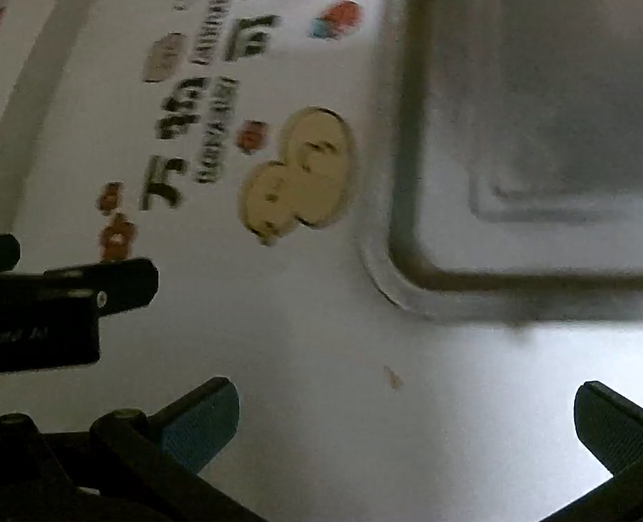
Depth-wise, point (x=129, y=378) or point (x=511, y=294): which comes first?
(A) point (x=129, y=378)
(B) point (x=511, y=294)
B
Please tell me the depth of point (x=424, y=521) as seen from the camera.
(A) 3 centimeters
(B) 5 centimeters
(C) 20 centimeters
(D) 10 centimeters
C
What depth would a depth sensor at the camera report for point (x=589, y=276)?
(A) 18 centimeters
(B) 12 centimeters
A
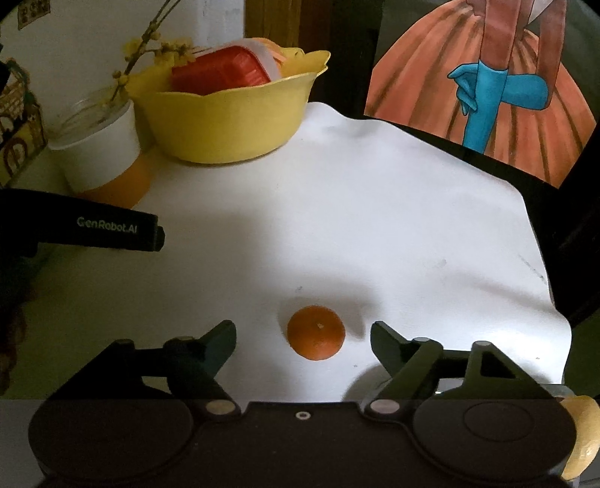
Depth-wise, point (x=221, y=232) or point (x=518, y=390): which comes first?
(A) point (x=518, y=390)
(B) point (x=221, y=232)
A
Please tell me the depth of point (x=297, y=248) as seen from the camera.
(A) 154 centimeters
(B) 80 centimeters
(C) 41 centimeters
(D) 22 centimeters
D
What depth would a depth sensor at the camera report for point (x=156, y=293)?
(A) 18 centimeters
(B) 8 centimeters
A
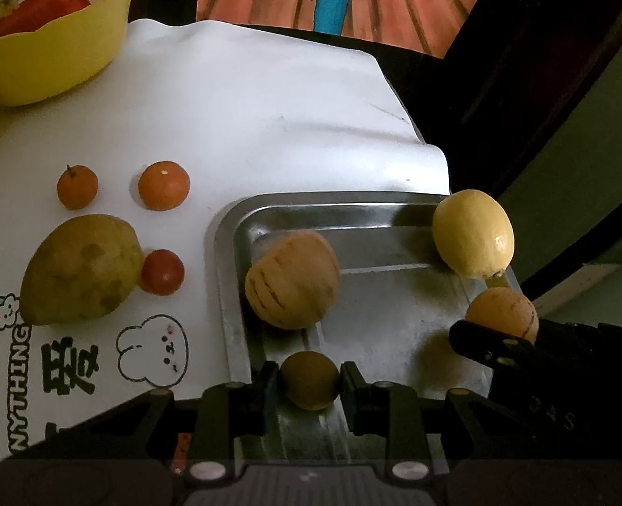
Depth-wise, point (x=153, y=311) or point (x=116, y=263): which comes first?
(A) point (x=153, y=311)
(B) point (x=116, y=263)
B
Please tell me the depth of point (x=49, y=307) as seen from the camera.
(A) 6 centimeters
(B) 3 centimeters
(C) 13 centimeters
C
What depth would a depth sensor at the camera report for point (x=134, y=61)?
(A) 17 centimeters
(B) 53 centimeters
(C) 30 centimeters
C
